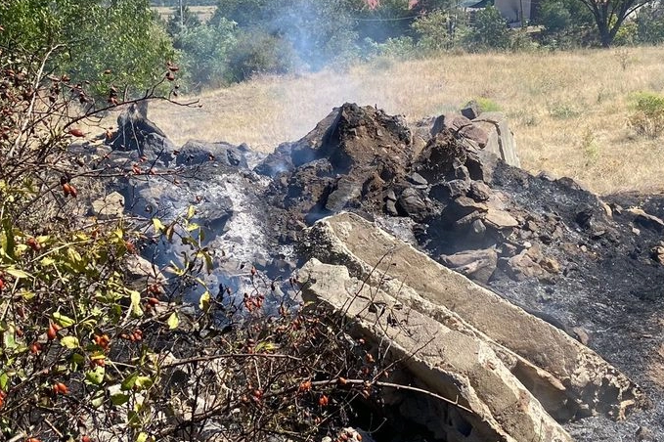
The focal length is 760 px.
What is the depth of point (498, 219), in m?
7.477
